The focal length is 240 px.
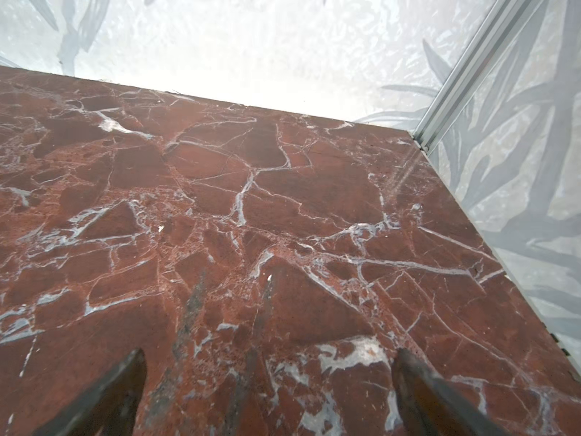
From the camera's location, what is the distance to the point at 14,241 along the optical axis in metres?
0.16

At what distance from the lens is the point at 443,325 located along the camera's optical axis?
8.43 inches

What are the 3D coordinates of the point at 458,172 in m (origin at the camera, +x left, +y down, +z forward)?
(-0.269, -0.068, 0.429)

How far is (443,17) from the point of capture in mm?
376

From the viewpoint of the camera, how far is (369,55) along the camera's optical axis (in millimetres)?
394

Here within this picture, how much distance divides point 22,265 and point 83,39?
1.105 ft

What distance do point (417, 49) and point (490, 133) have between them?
15.8 cm

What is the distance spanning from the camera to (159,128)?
28.9 cm

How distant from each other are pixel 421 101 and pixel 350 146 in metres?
0.19

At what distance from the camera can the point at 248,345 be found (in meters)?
0.16

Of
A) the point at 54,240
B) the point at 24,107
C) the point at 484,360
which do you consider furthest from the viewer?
the point at 24,107

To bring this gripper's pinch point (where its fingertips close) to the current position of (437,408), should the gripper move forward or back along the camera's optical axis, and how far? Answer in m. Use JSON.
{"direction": "back", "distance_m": 0.019}

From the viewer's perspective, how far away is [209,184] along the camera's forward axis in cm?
25.0

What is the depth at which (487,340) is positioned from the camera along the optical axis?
216mm

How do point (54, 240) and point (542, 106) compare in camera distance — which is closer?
point (54, 240)

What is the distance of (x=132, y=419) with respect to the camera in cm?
7.8

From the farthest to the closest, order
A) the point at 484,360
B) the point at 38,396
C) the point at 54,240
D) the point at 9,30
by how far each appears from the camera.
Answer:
1. the point at 9,30
2. the point at 484,360
3. the point at 54,240
4. the point at 38,396

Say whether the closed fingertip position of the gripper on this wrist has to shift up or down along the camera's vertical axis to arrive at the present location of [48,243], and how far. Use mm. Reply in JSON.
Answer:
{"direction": "up", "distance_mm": 33}

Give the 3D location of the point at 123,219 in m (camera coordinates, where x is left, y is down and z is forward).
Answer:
(0.146, 0.002, 0.199)

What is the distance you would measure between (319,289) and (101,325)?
15.7cm

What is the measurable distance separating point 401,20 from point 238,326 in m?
0.43

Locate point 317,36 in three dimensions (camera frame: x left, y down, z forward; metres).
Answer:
(-0.037, -0.248, 0.367)

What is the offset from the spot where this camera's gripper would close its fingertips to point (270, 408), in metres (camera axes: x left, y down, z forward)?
(0.002, 0.056, 0.052)

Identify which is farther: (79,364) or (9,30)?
(9,30)

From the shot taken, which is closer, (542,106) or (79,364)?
(79,364)

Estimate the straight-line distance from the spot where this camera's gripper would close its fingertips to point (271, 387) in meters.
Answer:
0.08

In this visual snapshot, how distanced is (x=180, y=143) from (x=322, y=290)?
0.733 ft
